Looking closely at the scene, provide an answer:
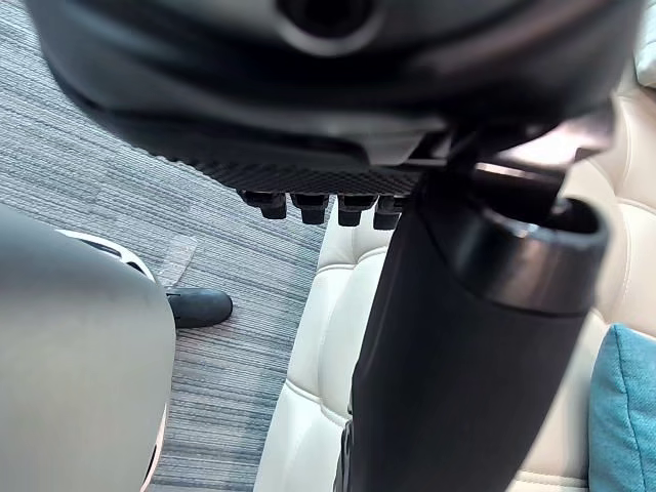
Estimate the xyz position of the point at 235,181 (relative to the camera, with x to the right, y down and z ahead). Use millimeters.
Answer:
(-25, -19, 72)

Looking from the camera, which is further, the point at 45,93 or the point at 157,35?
the point at 45,93

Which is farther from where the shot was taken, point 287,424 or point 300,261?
point 300,261

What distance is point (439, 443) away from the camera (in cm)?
5.6

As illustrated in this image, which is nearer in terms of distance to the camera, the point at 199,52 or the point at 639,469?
the point at 199,52

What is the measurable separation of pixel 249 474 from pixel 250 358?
201 mm

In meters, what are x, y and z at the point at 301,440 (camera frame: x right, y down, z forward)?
(-0.047, 0.216, 0.373)

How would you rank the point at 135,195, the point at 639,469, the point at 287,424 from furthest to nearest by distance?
the point at 135,195, the point at 287,424, the point at 639,469

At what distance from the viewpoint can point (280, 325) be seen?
0.591 meters

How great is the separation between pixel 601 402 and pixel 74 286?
1.346 feet

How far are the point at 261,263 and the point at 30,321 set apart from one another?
46.1 cm

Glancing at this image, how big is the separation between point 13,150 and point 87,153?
0.100 meters

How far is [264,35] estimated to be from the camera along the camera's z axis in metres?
0.038

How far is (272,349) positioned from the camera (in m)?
0.580

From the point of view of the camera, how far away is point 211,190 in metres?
0.570

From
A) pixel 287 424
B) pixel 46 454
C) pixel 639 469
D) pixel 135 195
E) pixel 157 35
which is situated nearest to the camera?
pixel 157 35

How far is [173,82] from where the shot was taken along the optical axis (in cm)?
4.2

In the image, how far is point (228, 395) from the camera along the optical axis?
54.5 centimetres

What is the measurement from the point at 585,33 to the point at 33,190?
0.674m

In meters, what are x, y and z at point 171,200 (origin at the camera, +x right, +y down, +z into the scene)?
(-0.301, -0.113, 0.543)

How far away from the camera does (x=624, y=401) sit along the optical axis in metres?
0.260

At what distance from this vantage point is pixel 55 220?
0.475 m

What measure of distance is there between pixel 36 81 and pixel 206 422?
63.7 cm
